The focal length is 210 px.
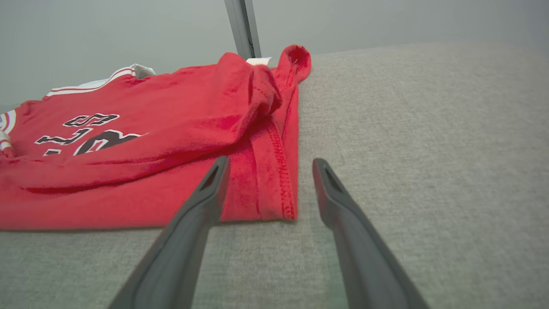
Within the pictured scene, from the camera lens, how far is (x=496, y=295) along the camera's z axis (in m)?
0.079

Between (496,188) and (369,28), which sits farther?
(369,28)

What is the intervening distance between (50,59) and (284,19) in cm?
71.8

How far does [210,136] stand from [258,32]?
0.505 meters

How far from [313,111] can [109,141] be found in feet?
0.589

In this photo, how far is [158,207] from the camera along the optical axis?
117 millimetres

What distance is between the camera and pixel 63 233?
125 mm

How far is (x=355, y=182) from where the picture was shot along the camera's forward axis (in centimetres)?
12.4

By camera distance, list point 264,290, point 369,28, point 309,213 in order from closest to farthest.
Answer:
point 264,290 < point 309,213 < point 369,28

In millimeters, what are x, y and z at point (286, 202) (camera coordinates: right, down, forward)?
(6, 25, 106)

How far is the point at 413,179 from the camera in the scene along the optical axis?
121 mm

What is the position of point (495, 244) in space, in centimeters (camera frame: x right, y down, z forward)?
(10.3, 4.3, 9.2)

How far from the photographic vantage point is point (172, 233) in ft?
0.214

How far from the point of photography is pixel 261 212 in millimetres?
109

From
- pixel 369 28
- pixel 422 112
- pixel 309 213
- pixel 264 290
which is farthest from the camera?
pixel 369 28

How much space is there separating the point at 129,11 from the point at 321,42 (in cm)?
49.1

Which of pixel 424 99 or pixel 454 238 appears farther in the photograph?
pixel 424 99

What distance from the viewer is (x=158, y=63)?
0.601 metres

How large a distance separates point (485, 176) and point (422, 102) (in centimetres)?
7.8

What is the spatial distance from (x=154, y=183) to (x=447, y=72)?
27.4cm

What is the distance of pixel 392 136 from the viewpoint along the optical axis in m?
0.146

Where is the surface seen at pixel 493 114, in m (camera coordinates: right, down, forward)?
(0.166, -0.028, 0.151)

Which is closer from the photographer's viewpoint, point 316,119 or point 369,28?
point 316,119
